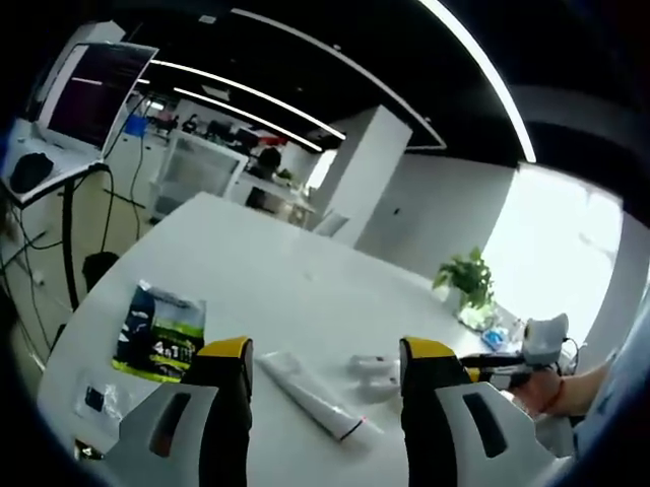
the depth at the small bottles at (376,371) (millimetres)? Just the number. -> 309
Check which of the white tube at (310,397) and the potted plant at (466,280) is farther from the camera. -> potted plant
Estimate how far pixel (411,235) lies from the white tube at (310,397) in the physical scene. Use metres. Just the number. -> 3.334
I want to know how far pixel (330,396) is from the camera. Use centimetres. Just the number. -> 21.6
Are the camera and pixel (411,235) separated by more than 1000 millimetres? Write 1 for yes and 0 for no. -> 1
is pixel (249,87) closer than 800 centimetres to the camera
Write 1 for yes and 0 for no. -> 1
